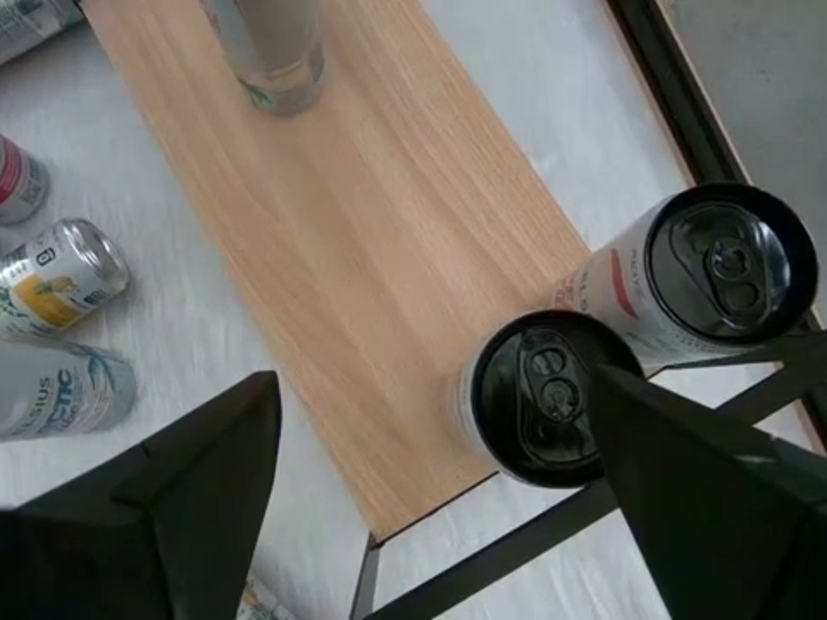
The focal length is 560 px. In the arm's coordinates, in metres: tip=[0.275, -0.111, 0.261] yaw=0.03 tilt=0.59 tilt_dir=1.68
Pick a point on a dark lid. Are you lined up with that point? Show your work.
Dark lid: at (543, 353)
Spot straight below the gripper: (416, 431)
Gap right in the image ≈ 0.037 m
Gap up in the image ≈ 0.021 m
Image right, in the arm's axes = (cos(yaw), sin(yaw)) = (cos(0.03), sin(0.03)) = (1.000, 0.030)
Image up, in the arm's axes = (-sin(yaw), cos(yaw)) = (-0.030, 1.000)
Move = gap right × image right + gap up × image up = 0.037 × (1.000, 0.030) + 0.021 × (-0.030, 1.000) = (0.036, 0.022) m
Target = tip + move = (0.275, -0.111) + (0.036, 0.022) = (0.311, -0.089) m
Distance to move = √(0.036² + 0.022²) = 0.042 m
Lined up (within 0.02 m)? 0.042 ≥ 0.02, so no
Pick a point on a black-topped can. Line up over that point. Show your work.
Black-topped can: at (700, 281)
Spot straight below the gripper: (416, 431)
Gap right in the image ≈ 0.088 m
Gap up in the image ≈ 0.043 m
Image right, in the arm's axes = (cos(yaw), sin(yaw)) = (cos(0.03), sin(0.03)) = (1.000, 0.030)
Image up, in the arm's axes = (-sin(yaw), cos(yaw)) = (-0.030, 1.000)
Move = gap right × image right + gap up × image up = 0.088 × (1.000, 0.030) + 0.043 × (-0.030, 1.000) = (0.087, 0.046) m
Target = tip + move = (0.275, -0.111) + (0.087, 0.046) = (0.362, -0.065) m
Distance to move = √(0.087² + 0.046²) = 0.098 m
Lined up already (within 0.02 m)? 0.098 ≥ 0.02, so no
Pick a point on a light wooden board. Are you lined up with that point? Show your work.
Light wooden board: at (393, 235)
Spot straight below the gripper: (416, 431)
Gap right in the image ≈ -0.013 m
Gap up in the image ≈ 0.117 m
Image right, in the arm's axes = (cos(yaw), sin(yaw)) = (cos(0.03), sin(0.03)) = (1.000, 0.030)
Image up, in the arm's axes = (-sin(yaw), cos(yaw)) = (-0.030, 1.000)
Move = gap right × image right + gap up × image up = -0.013 × (1.000, 0.030) + 0.117 × (-0.030, 1.000) = (-0.017, 0.117) m
Target = tip + move = (0.275, -0.111) + (-0.017, 0.117) = (0.258, 0.006) m
Distance to move = √((-0.017)² + 0.117²) = 0.118 m
Lined up (within 0.02 m)? 0.118 ≥ 0.02, so no
